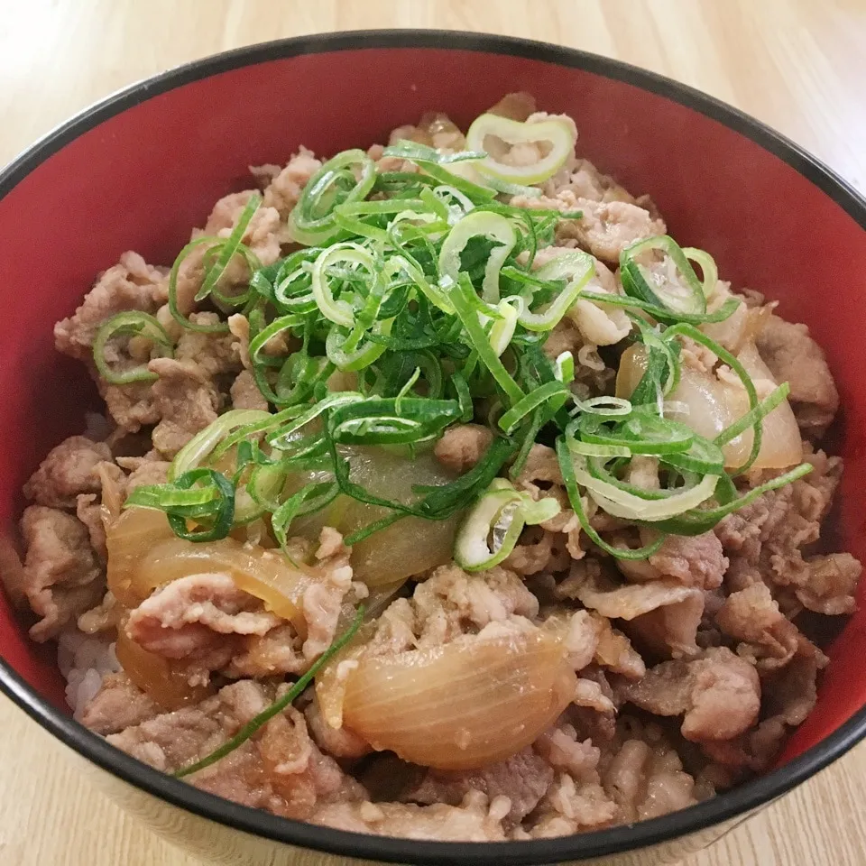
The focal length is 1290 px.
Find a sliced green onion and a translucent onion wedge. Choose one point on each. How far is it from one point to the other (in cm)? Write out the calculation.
Sliced green onion: pixel (277, 704), depth ≈ 19.0 cm
Translucent onion wedge: pixel (460, 698), depth ≈ 18.5 cm
Difference in the image plane ≈ 2.7 cm
Depth difference = 19.0 - 18.5 = 0.5 cm
Total distance = sqrt(difference in the image plane^2 + depth difference^2) = sqrt(2.7^2 + 0.5^2) = 2.7 cm
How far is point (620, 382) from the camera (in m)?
0.219
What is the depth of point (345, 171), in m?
0.254
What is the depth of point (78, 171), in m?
0.243
